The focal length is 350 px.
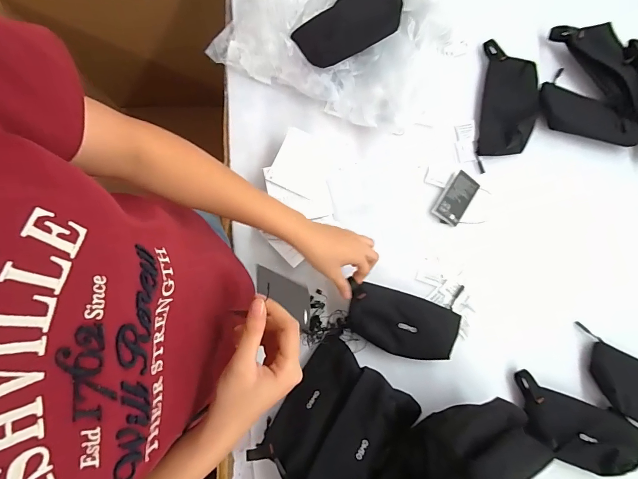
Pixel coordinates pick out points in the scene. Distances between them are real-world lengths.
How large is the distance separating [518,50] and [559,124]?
0.163m

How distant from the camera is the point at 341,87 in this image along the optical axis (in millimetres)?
636

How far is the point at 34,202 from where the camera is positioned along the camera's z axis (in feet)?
0.618

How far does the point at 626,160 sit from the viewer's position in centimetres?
65.1

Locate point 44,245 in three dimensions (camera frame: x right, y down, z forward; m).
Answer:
(-0.146, 0.003, 0.188)

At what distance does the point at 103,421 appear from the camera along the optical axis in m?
0.211

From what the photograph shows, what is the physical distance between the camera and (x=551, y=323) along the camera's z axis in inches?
23.56

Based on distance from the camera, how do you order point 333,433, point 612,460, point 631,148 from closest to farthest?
point 333,433, point 612,460, point 631,148

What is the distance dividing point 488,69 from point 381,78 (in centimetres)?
21.7

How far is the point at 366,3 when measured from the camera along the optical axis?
23.47 inches

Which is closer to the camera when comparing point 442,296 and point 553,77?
point 442,296

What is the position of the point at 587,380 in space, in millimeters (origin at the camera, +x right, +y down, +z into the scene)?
(437, 230, 578)

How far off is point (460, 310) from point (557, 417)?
0.680 feet

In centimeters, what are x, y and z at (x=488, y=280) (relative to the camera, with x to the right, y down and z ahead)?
(28.7, 6.9, 60.2)

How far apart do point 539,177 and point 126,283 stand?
2.255 feet

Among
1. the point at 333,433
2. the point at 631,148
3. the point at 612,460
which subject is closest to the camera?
the point at 333,433

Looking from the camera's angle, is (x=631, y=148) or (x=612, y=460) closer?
(x=612, y=460)

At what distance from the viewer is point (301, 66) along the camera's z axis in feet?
2.051

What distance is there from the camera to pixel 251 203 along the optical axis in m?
0.420

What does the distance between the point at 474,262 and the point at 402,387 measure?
0.794 feet

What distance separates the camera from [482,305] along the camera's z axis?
1.959ft

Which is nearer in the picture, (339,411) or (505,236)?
(339,411)

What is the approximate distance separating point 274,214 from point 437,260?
0.322m
